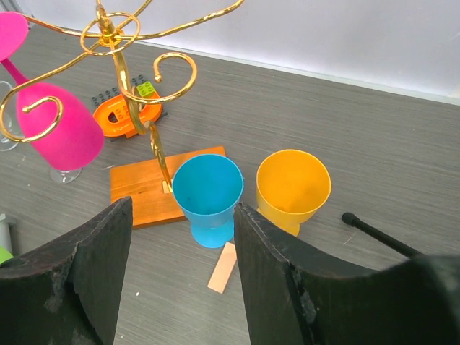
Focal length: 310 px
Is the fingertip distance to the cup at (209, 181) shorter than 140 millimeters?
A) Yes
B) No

B)

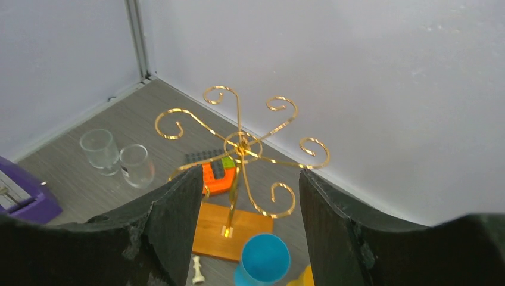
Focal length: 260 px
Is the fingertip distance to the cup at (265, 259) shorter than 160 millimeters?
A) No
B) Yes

A)

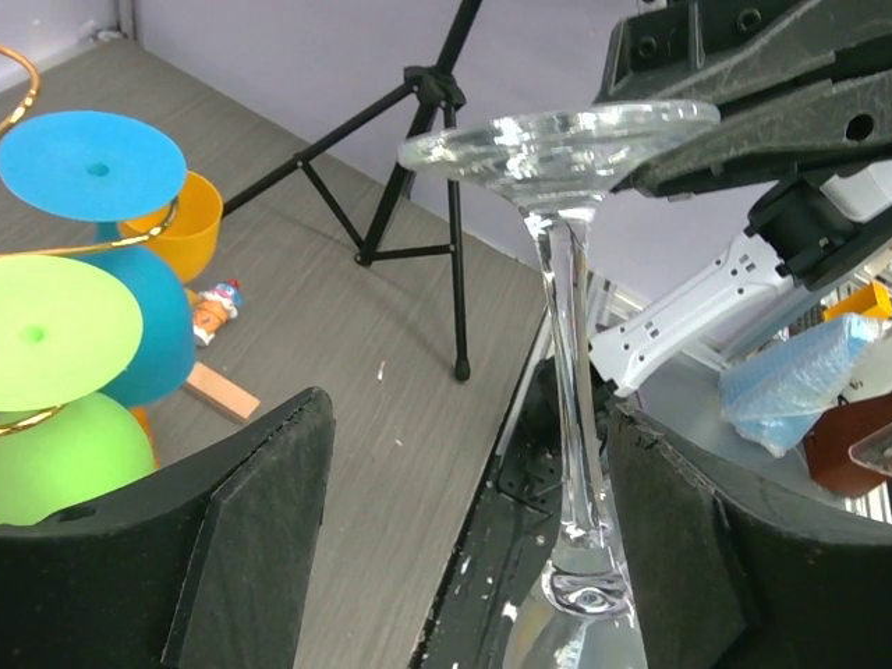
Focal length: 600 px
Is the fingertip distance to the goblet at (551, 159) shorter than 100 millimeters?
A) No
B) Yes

B)

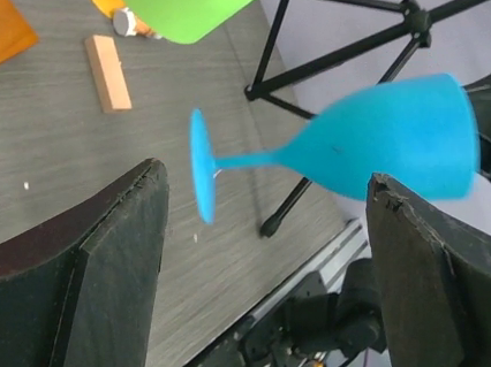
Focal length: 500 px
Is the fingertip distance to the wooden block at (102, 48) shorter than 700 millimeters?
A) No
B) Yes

B)

